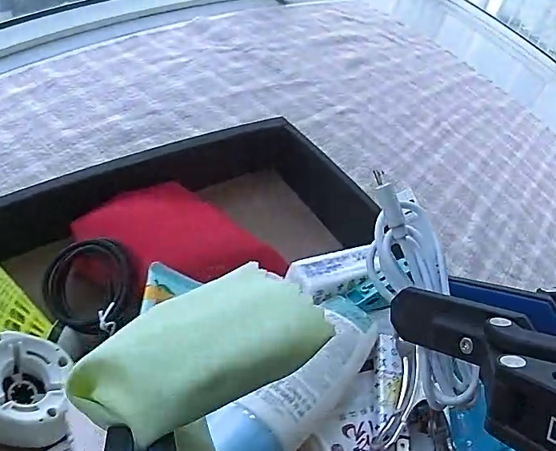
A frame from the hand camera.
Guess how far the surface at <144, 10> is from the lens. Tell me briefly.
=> Approximately 603 mm.
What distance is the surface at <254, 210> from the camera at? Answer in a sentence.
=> That's 395 mm.
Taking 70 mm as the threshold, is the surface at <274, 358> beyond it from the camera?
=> Yes.
